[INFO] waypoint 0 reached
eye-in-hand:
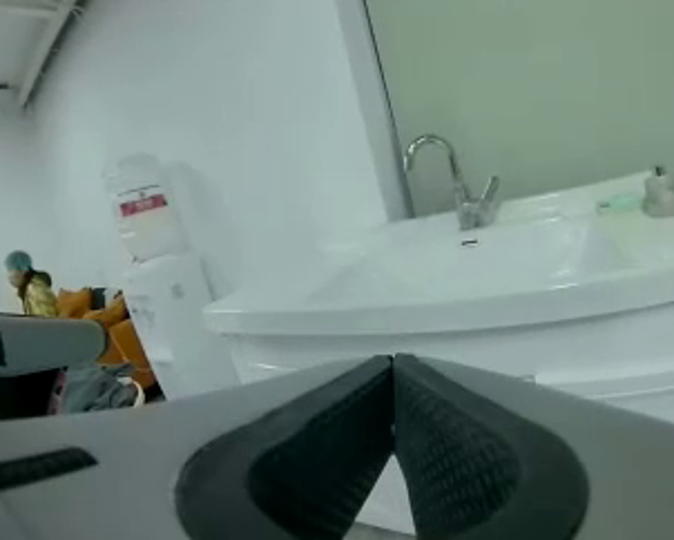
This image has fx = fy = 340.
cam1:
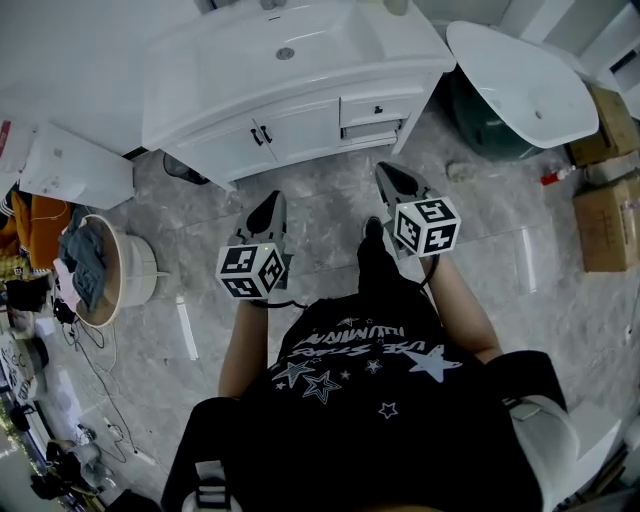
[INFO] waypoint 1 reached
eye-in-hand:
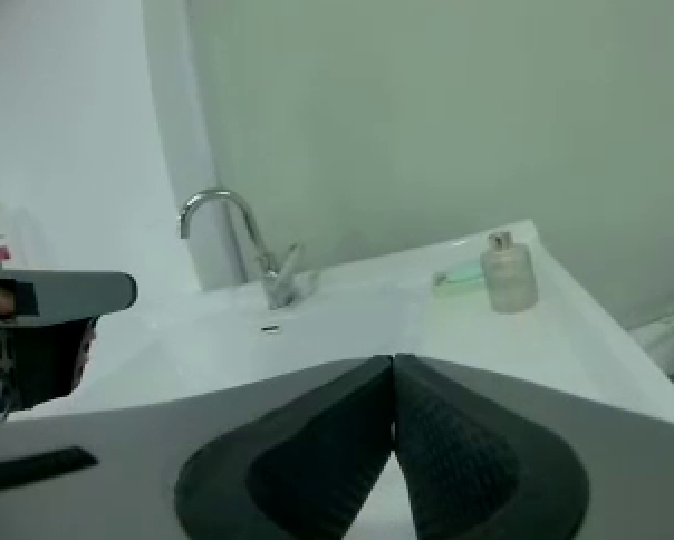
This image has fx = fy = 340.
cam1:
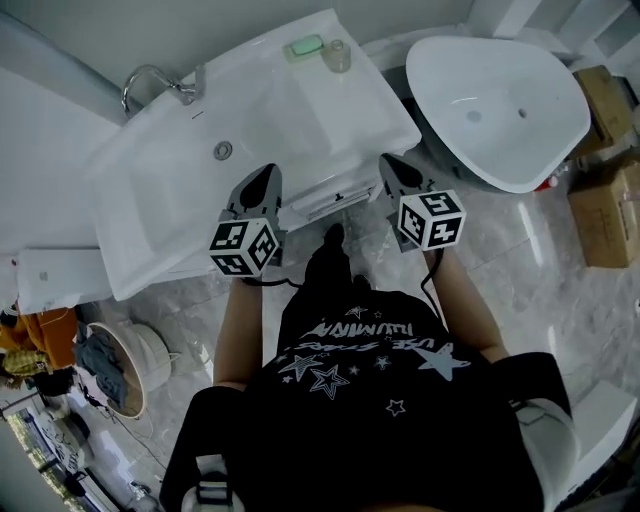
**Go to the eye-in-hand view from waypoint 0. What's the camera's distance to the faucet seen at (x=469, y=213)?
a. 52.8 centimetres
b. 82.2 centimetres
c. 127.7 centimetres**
b. 82.2 centimetres

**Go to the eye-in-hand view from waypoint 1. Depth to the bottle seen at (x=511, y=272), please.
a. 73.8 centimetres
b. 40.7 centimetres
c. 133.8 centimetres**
b. 40.7 centimetres

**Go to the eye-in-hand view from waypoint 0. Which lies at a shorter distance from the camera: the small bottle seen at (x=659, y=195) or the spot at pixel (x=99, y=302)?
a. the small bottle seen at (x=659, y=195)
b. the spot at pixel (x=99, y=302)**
a. the small bottle seen at (x=659, y=195)

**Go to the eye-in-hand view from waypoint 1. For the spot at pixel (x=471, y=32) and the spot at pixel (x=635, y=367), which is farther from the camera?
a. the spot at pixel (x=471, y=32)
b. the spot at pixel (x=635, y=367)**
a. the spot at pixel (x=471, y=32)

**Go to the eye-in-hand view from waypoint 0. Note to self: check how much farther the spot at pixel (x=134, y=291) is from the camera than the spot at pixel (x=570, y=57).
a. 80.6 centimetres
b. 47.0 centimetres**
a. 80.6 centimetres

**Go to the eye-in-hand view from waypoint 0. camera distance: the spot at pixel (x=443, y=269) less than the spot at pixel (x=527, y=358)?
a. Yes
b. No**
b. No

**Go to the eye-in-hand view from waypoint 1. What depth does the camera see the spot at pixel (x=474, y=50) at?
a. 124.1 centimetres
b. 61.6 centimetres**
b. 61.6 centimetres

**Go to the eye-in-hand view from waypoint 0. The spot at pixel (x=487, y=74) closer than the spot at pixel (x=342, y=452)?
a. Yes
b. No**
b. No

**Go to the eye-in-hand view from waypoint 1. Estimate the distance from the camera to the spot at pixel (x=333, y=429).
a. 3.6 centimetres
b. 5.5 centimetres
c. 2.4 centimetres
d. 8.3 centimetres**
d. 8.3 centimetres

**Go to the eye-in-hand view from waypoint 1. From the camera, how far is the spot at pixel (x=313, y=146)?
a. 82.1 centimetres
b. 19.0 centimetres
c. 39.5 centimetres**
a. 82.1 centimetres

